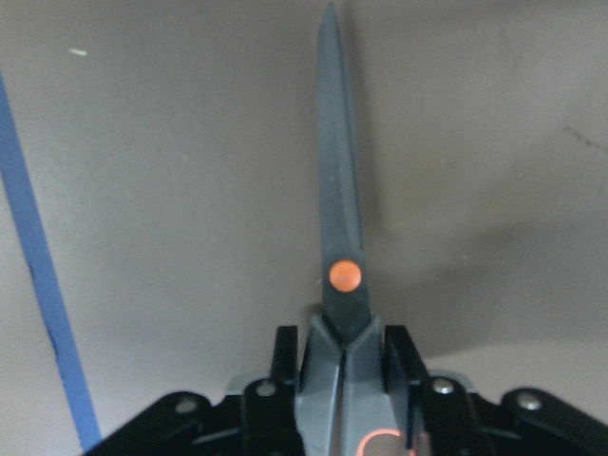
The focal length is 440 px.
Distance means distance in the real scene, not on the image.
### Between the spot at pixel <237, 420> and the spot at pixel <442, 159>, how far is it?
Roughly 10.9 cm.

### Out of the spot at pixel <442, 159> and the spot at pixel <237, 420>, which one is the farther away?
The spot at pixel <442, 159>.

### depth from camera for the spot at pixel <401, 32>
Roughly 14.9 cm.

### How far away does the spot at pixel <297, 83> sit from the point where this was shot?
Roughly 15.5 cm.

